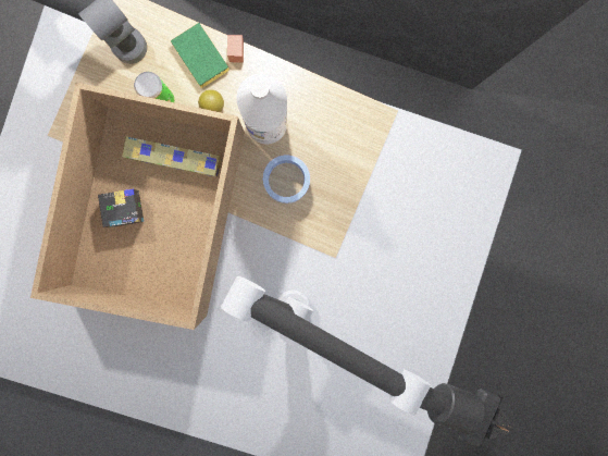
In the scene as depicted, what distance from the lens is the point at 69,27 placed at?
1233 millimetres

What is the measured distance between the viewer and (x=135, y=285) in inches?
48.44

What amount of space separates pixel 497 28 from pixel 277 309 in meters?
0.943

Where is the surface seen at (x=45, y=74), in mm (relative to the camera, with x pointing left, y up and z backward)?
(545, 323, -1231)

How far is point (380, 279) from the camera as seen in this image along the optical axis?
4.101 feet

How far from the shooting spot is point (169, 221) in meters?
1.233

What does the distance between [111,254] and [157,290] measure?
12.2 centimetres

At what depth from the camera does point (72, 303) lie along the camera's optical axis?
3.482ft

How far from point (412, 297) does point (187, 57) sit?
696mm

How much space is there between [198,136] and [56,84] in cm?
31.8

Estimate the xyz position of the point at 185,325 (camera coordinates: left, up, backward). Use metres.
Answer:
(0.217, -0.179, -1.067)

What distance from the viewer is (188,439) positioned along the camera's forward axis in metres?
1.215

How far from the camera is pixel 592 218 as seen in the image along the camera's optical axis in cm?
194.9

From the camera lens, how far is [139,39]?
3.940 feet

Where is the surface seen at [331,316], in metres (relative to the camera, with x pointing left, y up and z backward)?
(-0.058, -0.189, -1.247)

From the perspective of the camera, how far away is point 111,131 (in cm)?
123.0

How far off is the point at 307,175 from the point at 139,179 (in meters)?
0.355

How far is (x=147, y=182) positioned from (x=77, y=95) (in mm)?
237
